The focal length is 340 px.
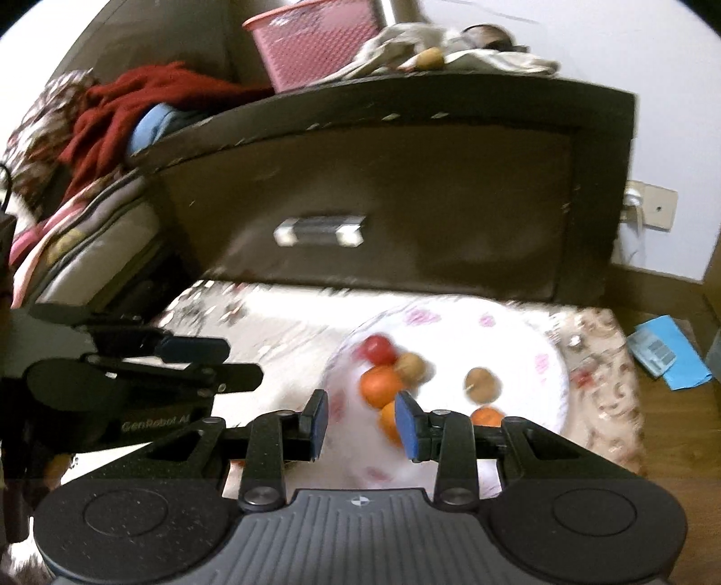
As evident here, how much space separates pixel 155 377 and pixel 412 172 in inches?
9.20

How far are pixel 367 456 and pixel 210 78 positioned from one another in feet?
2.03

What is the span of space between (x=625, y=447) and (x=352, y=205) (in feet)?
1.01

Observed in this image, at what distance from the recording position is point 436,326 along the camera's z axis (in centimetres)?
29.0

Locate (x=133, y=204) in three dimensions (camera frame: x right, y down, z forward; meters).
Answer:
(-0.334, -0.164, 0.383)

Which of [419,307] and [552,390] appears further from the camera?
[419,307]

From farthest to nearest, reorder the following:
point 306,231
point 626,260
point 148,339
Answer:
point 626,260 → point 306,231 → point 148,339

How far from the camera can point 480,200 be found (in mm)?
248

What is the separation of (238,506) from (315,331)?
0.957ft

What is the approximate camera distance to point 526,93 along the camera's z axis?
0.17 metres

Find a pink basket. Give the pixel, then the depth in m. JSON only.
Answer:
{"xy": [315, 45], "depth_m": 0.361}

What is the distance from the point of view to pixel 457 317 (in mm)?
285

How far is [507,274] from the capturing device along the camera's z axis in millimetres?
283

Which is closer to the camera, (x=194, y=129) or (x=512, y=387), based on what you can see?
(x=512, y=387)

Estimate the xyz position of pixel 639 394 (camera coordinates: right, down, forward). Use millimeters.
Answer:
(234, 66, 205)

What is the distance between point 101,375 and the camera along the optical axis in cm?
11.3

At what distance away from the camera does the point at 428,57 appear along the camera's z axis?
0.22 metres

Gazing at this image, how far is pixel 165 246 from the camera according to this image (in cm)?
45.4
